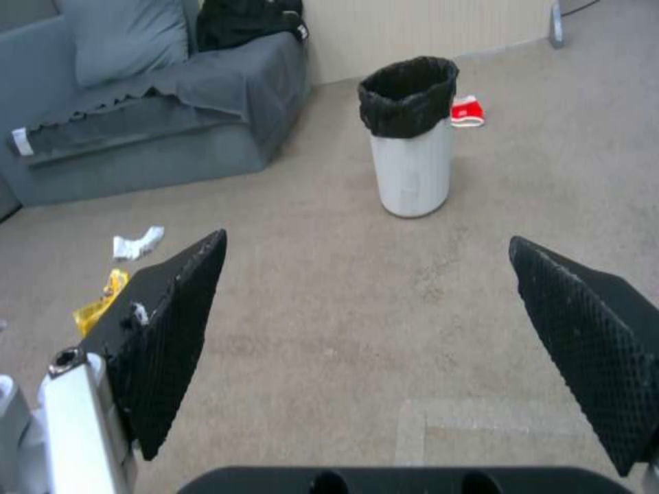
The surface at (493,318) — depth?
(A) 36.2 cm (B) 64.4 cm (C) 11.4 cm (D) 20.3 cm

(B) 64.4 cm

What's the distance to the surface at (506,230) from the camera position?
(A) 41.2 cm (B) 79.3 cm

(B) 79.3 cm

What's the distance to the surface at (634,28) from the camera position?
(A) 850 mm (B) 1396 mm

(B) 1396 mm

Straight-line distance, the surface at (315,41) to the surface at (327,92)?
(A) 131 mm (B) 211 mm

(B) 211 mm

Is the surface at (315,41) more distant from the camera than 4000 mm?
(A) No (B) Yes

(A) No

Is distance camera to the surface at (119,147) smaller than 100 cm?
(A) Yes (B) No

(B) No

